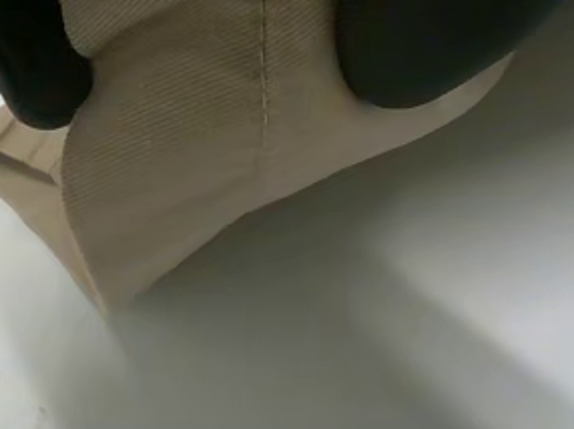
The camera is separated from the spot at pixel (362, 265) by 8in.
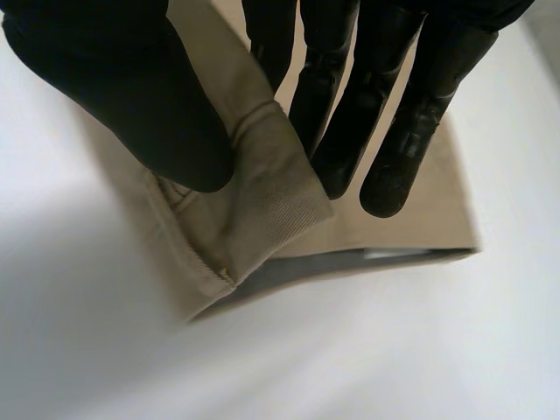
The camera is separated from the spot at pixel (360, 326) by 10in.
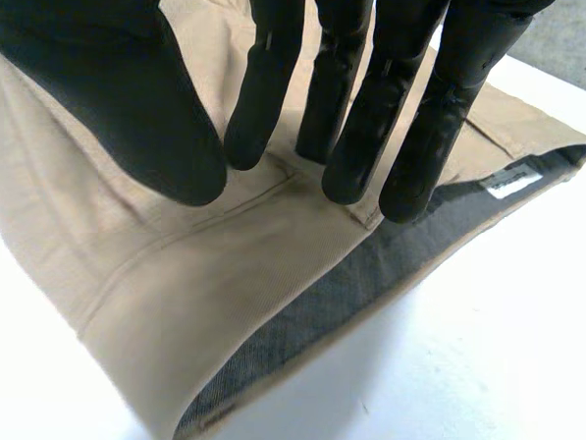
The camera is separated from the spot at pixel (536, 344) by 7in.
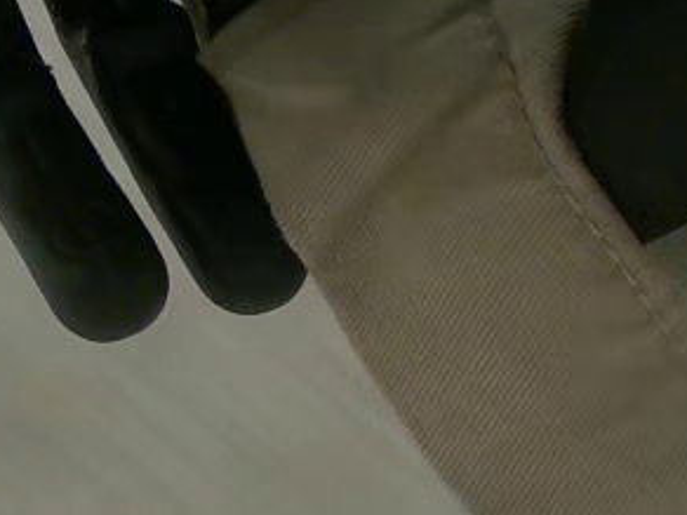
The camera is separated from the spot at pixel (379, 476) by 23in.
